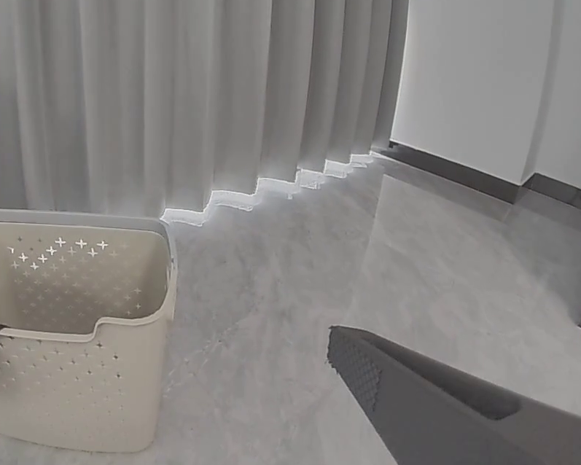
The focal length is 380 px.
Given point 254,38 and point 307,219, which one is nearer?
point 254,38

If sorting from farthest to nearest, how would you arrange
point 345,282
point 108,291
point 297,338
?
point 345,282
point 297,338
point 108,291

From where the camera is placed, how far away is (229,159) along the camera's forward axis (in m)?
1.36

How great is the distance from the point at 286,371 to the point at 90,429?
42.4 centimetres

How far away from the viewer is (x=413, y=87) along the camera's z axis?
6.310 ft

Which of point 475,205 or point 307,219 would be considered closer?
point 307,219

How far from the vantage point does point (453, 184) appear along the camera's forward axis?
76.30 inches

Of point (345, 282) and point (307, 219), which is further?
point (307, 219)

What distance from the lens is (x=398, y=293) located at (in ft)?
3.74

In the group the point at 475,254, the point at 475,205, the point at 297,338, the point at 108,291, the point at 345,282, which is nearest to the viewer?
the point at 108,291

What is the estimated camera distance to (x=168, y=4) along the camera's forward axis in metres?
0.88

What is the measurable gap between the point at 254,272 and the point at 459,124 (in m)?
1.33

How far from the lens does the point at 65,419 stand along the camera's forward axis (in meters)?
0.51

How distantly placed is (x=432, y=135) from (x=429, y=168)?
6.92 inches

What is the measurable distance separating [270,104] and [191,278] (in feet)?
2.34

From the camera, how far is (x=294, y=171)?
1.58 m

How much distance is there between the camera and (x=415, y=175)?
1988mm

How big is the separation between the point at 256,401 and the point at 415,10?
1844 mm

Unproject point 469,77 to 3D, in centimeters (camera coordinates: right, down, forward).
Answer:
(88.5, -67.0, 171.9)

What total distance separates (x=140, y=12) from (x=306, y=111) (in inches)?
33.22

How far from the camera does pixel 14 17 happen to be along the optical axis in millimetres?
601

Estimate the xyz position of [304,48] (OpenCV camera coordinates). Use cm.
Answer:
(8.1, -66.4, 132.2)

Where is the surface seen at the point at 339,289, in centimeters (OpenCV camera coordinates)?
(13.8, 15.9, 111.6)
